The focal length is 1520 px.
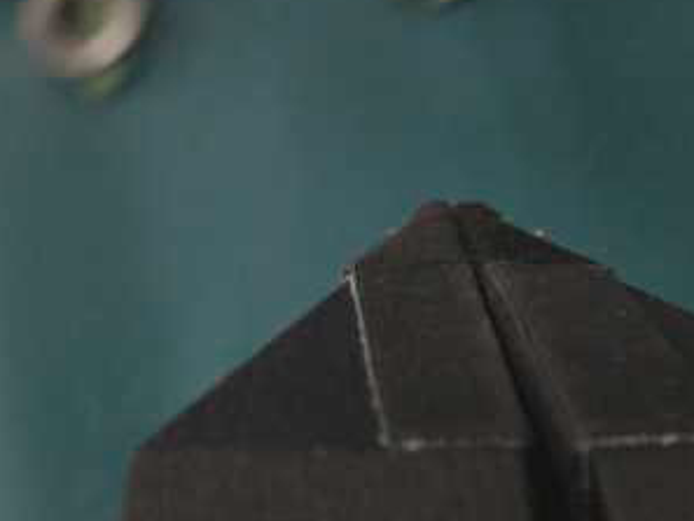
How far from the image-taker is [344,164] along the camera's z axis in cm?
30.4

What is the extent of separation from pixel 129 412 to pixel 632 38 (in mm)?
125

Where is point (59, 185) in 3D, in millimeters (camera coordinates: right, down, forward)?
(-58, -15, 307)

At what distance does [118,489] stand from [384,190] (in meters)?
0.079

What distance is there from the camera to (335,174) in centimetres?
30.4

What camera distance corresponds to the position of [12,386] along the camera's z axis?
0.989 ft

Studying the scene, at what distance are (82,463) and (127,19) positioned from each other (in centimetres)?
8.9

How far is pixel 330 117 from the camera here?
1.003 ft

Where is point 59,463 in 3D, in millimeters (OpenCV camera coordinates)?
(-57, 40, 299)

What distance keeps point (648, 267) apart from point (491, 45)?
5.4 centimetres

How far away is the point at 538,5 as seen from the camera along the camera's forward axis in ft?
1.006

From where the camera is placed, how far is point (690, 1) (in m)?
0.305

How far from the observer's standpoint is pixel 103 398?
0.985 feet

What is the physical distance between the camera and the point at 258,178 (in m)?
0.305

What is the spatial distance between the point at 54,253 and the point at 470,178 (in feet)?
0.278

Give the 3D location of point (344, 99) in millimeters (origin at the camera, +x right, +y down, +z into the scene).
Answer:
(0, -33, 306)

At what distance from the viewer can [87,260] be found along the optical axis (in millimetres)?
304
